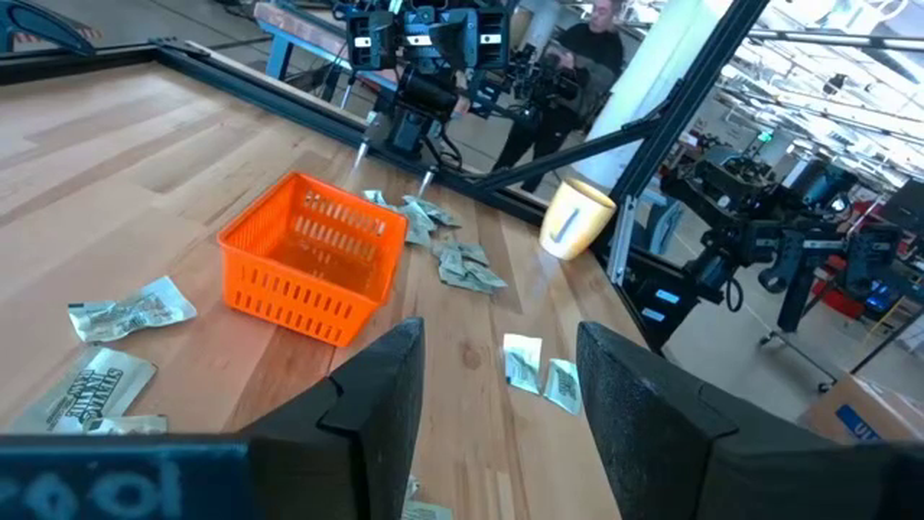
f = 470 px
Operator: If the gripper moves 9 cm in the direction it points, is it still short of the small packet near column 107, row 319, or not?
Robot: Yes.
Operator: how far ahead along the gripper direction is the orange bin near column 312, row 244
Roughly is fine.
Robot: 31 cm.
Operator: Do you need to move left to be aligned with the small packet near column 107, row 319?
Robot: Yes.
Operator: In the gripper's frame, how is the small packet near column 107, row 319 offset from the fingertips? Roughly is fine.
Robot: Left: 22 cm, then down: 7 cm, then forward: 15 cm.
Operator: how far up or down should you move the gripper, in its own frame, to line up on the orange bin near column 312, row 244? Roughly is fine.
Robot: Down: 7 cm.
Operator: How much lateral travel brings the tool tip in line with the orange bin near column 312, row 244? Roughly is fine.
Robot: Left: 15 cm.
